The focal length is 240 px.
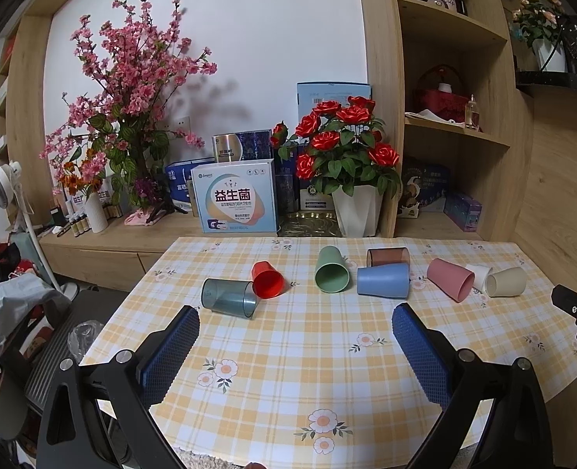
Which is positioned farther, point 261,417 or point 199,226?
point 199,226

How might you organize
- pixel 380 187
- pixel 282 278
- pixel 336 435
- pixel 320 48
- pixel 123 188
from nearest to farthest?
pixel 336 435
pixel 282 278
pixel 380 187
pixel 320 48
pixel 123 188

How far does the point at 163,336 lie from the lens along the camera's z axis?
3.18 inches

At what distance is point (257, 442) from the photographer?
22.4 cm

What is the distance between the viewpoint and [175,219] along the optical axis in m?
0.977

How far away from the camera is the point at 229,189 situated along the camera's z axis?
0.750 meters

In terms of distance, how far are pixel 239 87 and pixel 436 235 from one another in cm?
95.2

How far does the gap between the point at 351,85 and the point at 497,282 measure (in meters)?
0.772

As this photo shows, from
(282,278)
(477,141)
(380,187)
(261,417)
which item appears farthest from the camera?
(477,141)

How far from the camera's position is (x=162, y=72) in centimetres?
58.6

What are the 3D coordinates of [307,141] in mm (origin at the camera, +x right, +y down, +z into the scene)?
(69, -349, 850)

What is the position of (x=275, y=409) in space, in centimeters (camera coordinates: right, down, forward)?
(-2.0, 24.5, 27.0)

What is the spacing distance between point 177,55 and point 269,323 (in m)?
1.129

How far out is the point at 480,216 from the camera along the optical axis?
690 millimetres

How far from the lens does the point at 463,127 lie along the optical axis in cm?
48.6

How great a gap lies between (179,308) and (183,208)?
67.8cm

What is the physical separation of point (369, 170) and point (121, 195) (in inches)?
46.79

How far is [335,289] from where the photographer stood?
1.608ft

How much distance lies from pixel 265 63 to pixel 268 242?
0.718 m

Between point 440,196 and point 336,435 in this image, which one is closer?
point 336,435

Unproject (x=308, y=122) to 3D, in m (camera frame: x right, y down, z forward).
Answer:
(0.048, -0.282, 0.556)

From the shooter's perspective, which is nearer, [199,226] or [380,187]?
[380,187]

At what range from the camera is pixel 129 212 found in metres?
1.095
